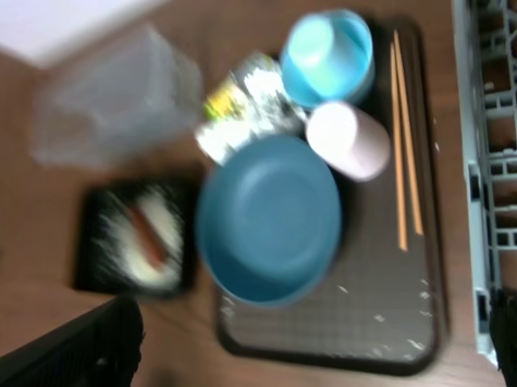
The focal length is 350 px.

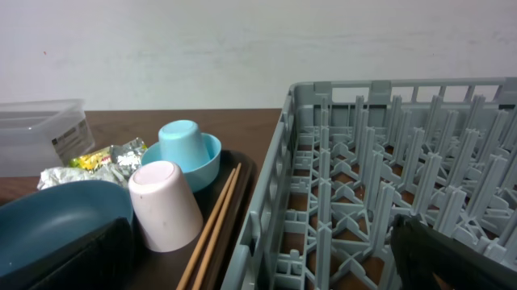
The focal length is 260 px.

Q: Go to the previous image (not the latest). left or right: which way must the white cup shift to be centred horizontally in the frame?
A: left
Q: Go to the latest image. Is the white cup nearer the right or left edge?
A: left
